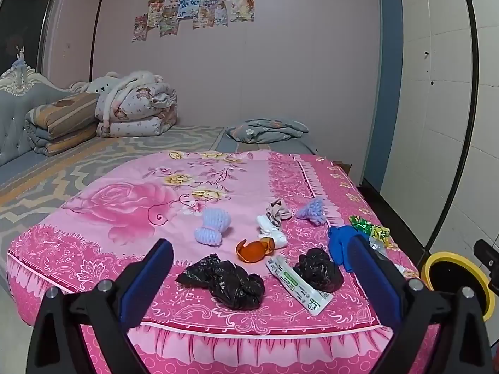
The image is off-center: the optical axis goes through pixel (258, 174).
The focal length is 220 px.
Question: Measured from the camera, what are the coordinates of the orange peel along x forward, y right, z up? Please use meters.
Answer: 0.367, -0.008, -0.124

